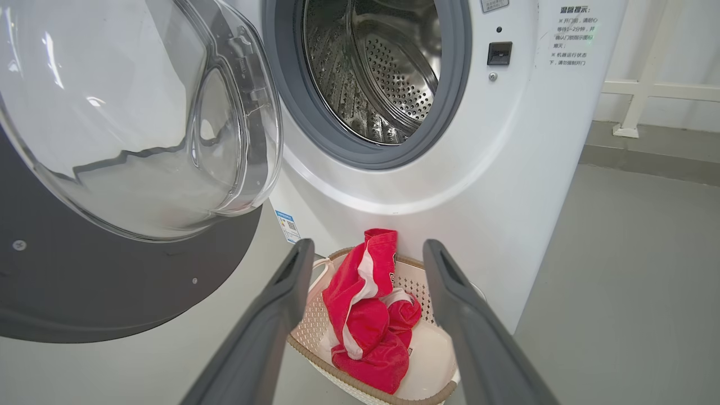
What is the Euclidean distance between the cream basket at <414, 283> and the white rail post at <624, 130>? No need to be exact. 919 mm
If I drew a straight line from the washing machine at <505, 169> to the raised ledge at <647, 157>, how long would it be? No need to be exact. 872 mm
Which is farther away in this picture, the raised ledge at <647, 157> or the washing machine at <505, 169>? the raised ledge
